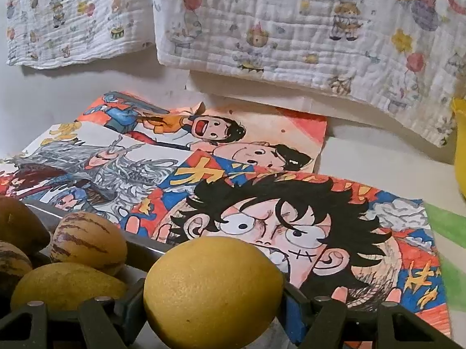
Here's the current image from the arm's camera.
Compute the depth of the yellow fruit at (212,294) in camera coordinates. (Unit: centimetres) 10.3 centimetres.
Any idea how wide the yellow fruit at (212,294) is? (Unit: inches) 2.0 inches.
